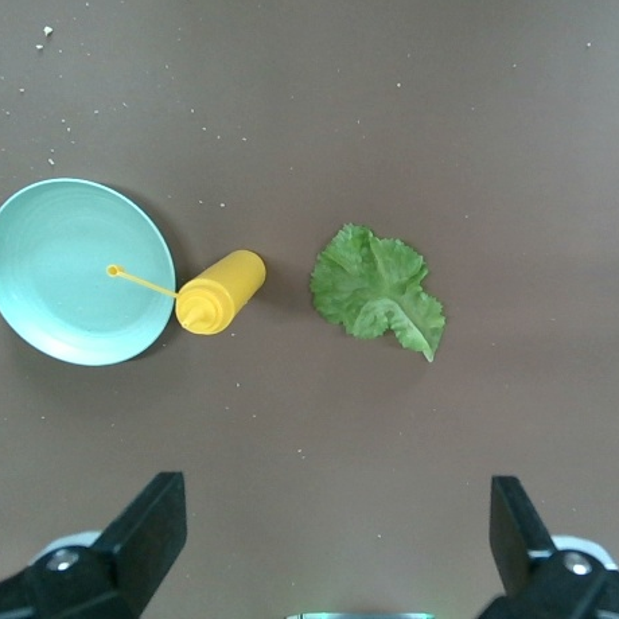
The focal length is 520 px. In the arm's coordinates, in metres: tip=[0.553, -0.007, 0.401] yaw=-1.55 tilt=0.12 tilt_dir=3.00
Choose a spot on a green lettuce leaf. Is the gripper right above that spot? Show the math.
Green lettuce leaf: pixel (366, 276)
Going straight down, the gripper lands at: (370, 268)
Gap right in the picture ≈ -0.004 m
Gap up in the picture ≈ -0.010 m
Picture right, in the arm's axes = (cos(yaw), sin(yaw)) = (cos(-1.55), sin(-1.55)) = (0.021, -1.000)
Picture up, in the arm's axes = (-sin(yaw), cos(yaw)) = (1.000, 0.021)
Move = gap right × picture right + gap up × picture up = -0.004 × (0.021, -1.000) + (-0.010) × (1.000, 0.021) = (-0.010, 0.004) m
Target = tip + move = (0.553, -0.007) + (-0.010, 0.004) = (0.543, -0.003) m
Length of the move = √((-0.010)² + 0.004²) = 0.011 m
Lined up (within 0.02 m)? 0.011 < 0.02, so yes
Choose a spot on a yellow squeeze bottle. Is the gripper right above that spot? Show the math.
Yellow squeeze bottle: pixel (210, 299)
Going straight down, the gripper lands at: (370, 268)
Gap right in the picture ≈ -0.124 m
Gap up in the picture ≈ 0.001 m
Picture right, in the arm's axes = (cos(yaw), sin(yaw)) = (cos(-1.55), sin(-1.55)) = (0.021, -1.000)
Picture up, in the arm's axes = (-sin(yaw), cos(yaw)) = (1.000, 0.021)
Move = gap right × picture right + gap up × picture up = -0.124 × (0.021, -1.000) + 0.001 × (1.000, 0.021) = (-0.002, 0.124) m
Target = tip + move = (0.553, -0.007) + (-0.002, 0.124) = (0.551, 0.117) m
Length of the move = √((-0.002)² + 0.124²) = 0.124 m
Lined up (within 0.02 m)? 0.124 ≥ 0.02, so no
